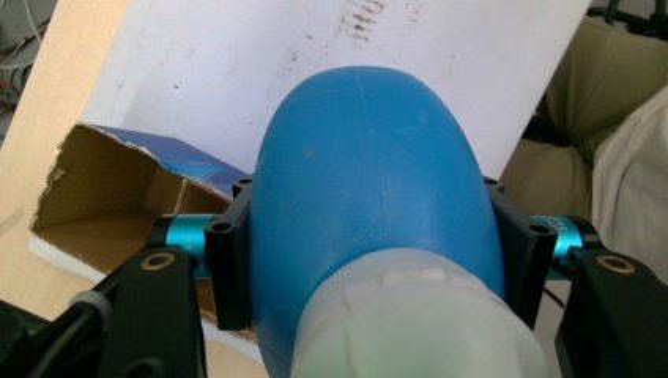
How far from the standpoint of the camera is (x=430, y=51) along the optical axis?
415 mm

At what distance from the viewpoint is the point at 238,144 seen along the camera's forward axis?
16.78 inches

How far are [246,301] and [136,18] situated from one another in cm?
45.5

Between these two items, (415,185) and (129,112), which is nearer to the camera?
(415,185)

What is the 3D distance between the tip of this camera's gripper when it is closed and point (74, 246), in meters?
0.28

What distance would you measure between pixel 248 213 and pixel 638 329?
8.3 cm

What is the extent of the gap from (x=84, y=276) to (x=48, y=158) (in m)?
0.16

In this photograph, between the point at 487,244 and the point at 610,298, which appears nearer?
the point at 610,298

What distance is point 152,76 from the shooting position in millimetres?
417

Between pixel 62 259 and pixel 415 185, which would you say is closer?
pixel 415 185

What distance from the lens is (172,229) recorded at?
0.288 ft

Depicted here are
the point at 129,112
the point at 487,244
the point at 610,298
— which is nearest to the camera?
the point at 610,298

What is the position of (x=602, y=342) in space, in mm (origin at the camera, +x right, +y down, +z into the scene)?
(47, 27, 60)

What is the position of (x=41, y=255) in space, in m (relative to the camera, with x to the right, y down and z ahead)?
(-0.388, 0.089, 0.450)

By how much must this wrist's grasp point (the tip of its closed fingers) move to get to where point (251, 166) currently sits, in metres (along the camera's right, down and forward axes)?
(-0.114, -0.036, 0.316)

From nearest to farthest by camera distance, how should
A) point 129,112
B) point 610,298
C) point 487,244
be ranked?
point 610,298
point 487,244
point 129,112

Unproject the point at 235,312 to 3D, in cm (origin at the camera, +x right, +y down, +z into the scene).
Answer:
(-2.5, 3.1, 8.6)

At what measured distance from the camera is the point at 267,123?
42.5 centimetres

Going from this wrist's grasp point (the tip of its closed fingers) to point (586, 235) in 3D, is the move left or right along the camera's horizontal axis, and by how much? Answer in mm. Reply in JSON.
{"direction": "right", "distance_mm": 55}

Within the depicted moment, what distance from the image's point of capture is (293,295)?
0.08 metres

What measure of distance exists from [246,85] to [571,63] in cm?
50.2

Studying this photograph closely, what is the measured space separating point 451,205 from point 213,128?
39.4 cm

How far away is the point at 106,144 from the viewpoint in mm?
314

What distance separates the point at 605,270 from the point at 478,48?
41.1cm

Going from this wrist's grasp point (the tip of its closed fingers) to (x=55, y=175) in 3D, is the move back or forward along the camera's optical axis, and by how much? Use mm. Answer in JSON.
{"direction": "forward", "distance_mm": 156}

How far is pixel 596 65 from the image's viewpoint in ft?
1.72

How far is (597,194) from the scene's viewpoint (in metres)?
0.51
